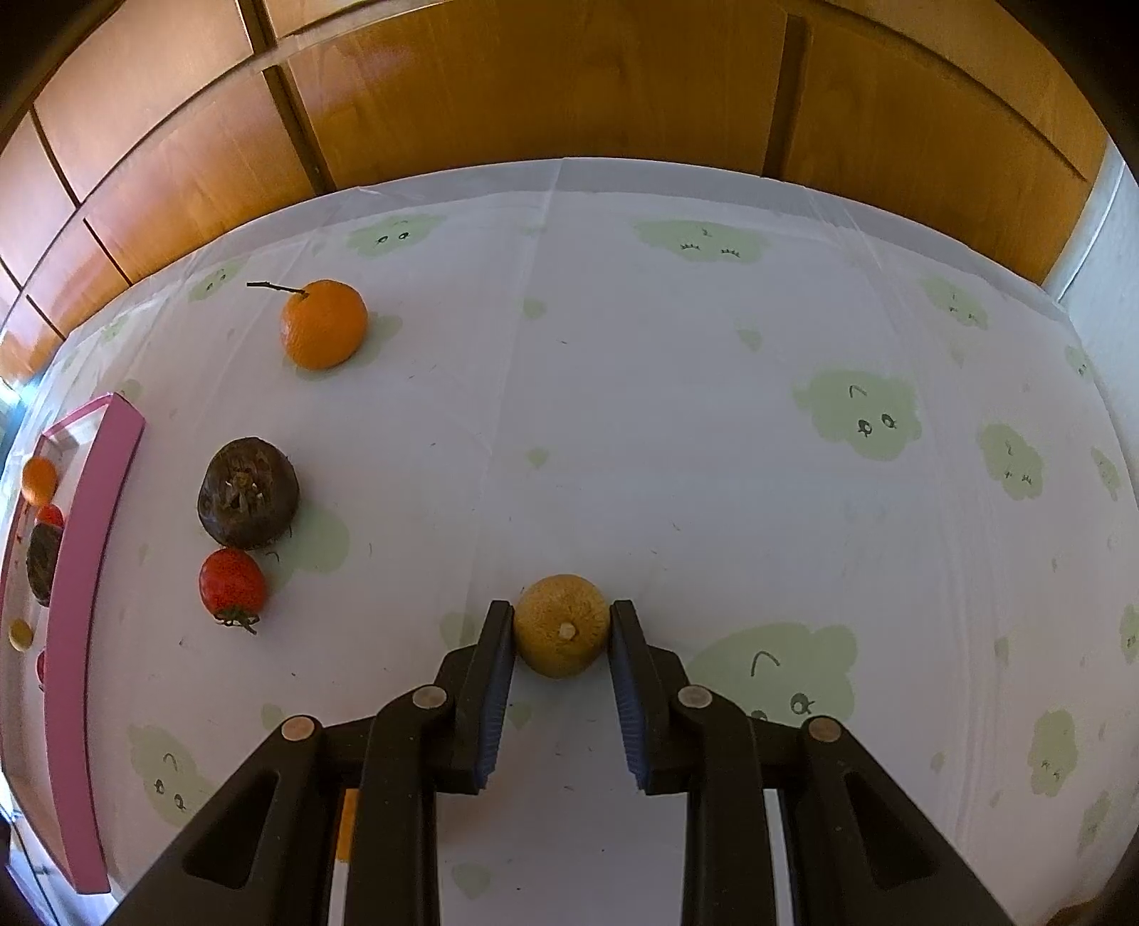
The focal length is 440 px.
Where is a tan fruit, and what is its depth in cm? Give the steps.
Position in the image: (563, 612)
Endpoints: (561, 575), (561, 677)
Size in pixels = 677 − 575 = 102 px
Physical size ≈ 2.7 cm
Distance = focal length × physical size ÷ size in pixels = 440 × 2.7 ÷ 102 = 11.6 cm
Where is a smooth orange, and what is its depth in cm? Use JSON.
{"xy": [326, 316], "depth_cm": 15.3}
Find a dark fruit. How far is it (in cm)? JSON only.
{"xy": [250, 493], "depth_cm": 12.6}
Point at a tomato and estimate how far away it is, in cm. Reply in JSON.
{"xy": [231, 583], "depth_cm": 11.4}
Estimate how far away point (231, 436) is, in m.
0.162
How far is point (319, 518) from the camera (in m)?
0.142
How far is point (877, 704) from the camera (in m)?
0.102
